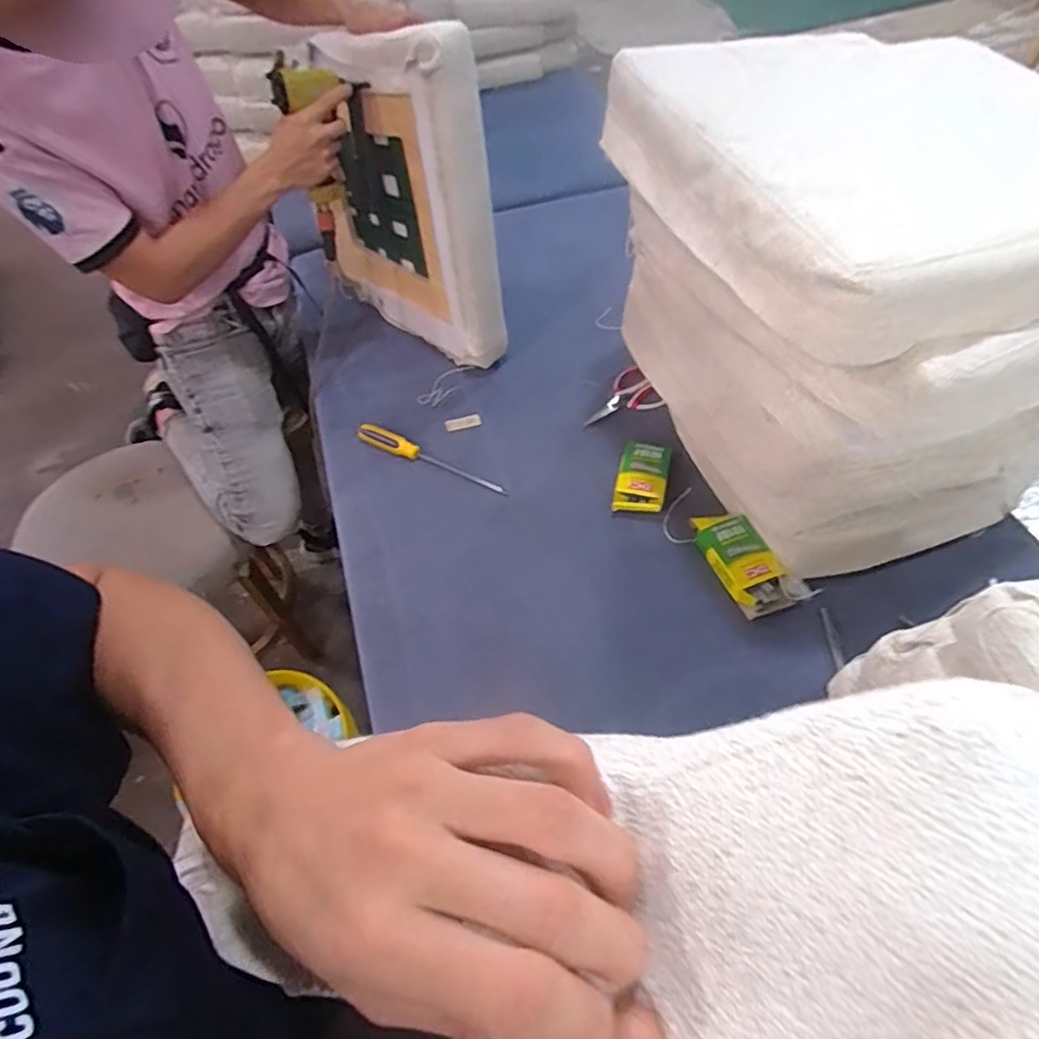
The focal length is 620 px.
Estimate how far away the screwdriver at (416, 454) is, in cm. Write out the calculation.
Opposite edges: (357, 429), (504, 489)
Real span parallel to the image plane: about 26.6 cm
Apparent span = sqrt((504 - 357)^2 + (489 - 429)^2) = 159 px
Distance = focal length * real span / apparent span = 620 * 26.6 / 159 = 103.7 cm
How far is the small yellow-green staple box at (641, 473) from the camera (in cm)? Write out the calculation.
Opposite edges: (647, 443), (637, 513)
Real span parallel to the image plane: about 11.2 cm
Apparent span = sqrt((647 - 637)^2 + (513 - 443)^2) = 71 px
Distance = focal length * real span / apparent span = 620 * 11.2 / 71 = 97.8 cm
